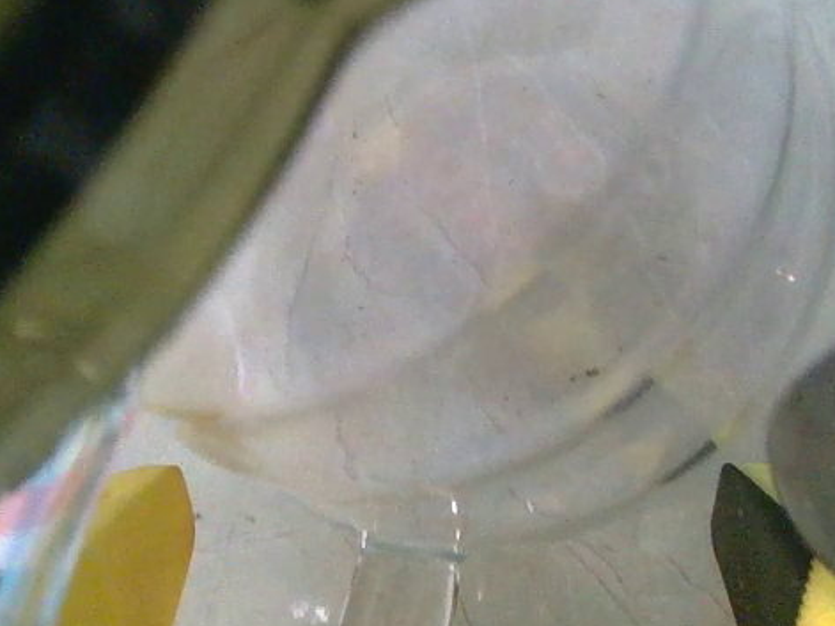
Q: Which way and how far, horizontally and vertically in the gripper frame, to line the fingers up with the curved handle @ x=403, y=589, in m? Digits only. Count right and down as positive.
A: -0.008, 0.026
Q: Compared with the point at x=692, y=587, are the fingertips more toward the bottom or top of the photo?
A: top
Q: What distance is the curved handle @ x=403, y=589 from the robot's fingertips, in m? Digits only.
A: 0.028
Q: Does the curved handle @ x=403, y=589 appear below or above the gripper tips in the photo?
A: below
